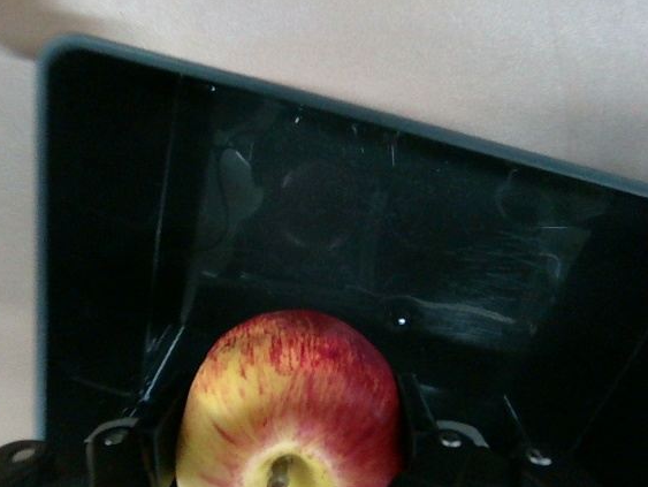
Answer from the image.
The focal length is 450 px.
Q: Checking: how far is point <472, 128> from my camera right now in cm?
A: 23.0
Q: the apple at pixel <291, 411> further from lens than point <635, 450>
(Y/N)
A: N.
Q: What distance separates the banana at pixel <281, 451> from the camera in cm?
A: No banana in this image.
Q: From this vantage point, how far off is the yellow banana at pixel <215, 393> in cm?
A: Not in this picture.
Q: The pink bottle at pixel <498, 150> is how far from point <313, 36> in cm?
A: Not in this picture.
